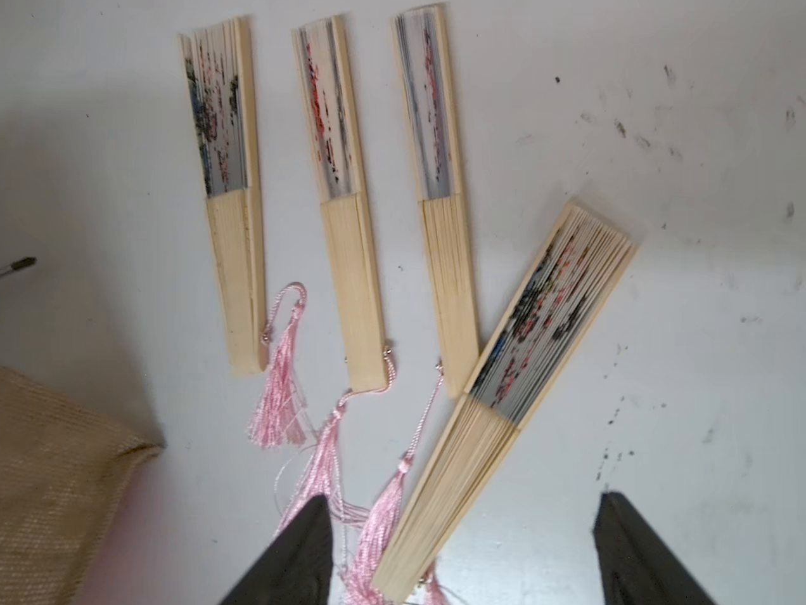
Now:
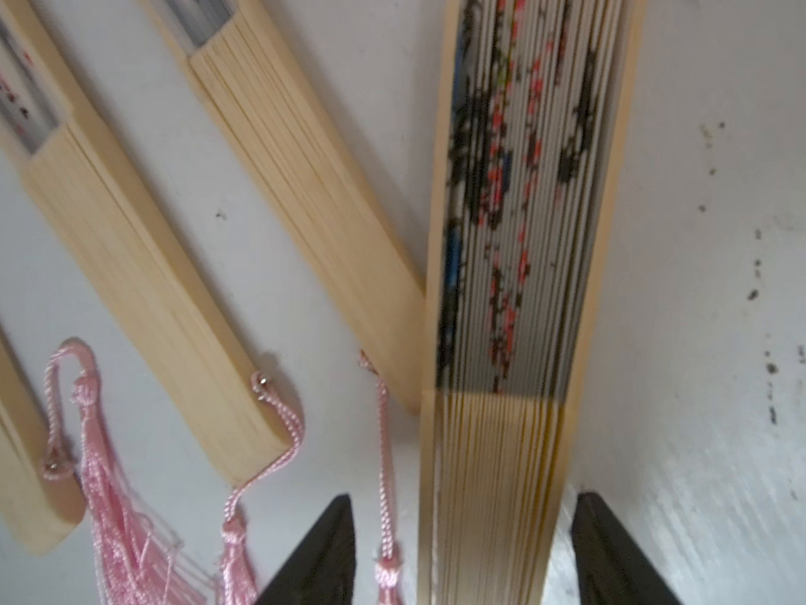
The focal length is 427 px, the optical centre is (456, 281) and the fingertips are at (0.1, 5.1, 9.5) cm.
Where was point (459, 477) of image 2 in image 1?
[459, 438]
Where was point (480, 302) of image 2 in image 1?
[501, 368]
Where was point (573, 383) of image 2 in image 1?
[524, 419]
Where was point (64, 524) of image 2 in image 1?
[258, 367]
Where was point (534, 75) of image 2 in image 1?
[560, 293]
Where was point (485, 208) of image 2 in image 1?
[519, 333]
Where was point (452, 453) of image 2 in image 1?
[461, 425]
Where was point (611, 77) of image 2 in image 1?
[588, 309]
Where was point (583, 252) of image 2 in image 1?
[550, 370]
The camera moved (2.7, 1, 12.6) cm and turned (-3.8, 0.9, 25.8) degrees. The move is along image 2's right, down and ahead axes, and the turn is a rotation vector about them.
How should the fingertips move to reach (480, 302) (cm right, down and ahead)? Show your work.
In image 1: (501, 368)
Lens distortion: small, but non-square pixels can throw off triangulation
Depth ≈ 9.7 cm
Right of the camera = (x − centre x) × depth / focal length = (480 − 456) × 9.7 / 427 = 0.5 cm
Down from the camera = (y − centre y) × depth / focal length = (302 − 281) × 9.7 / 427 = 0.5 cm
From the fingertips = (right, down, depth) − fingertips = (0.5, 0.5, 9.7) − (0.1, 5.1, 9.5) = (0.4, -4.6, 0.2) cm
Between the fingers? no
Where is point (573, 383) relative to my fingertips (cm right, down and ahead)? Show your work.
In image 1: (524, 419)
Lens distortion: small, but non-square pixels can throw off triangulation
Depth ≈ 9.7 cm
Right of the camera = (x − centre x) × depth / focal length = (573 − 456) × 9.7 / 427 = 2.7 cm
Down from the camera = (y − centre y) × depth / focal length = (383 − 281) × 9.7 / 427 = 2.3 cm
From the fingertips = (right, down, depth) − fingertips = (2.7, 2.3, 9.7) − (0.1, 5.1, 9.5) = (2.6, -2.8, 0.2) cm
Between the fingers? no
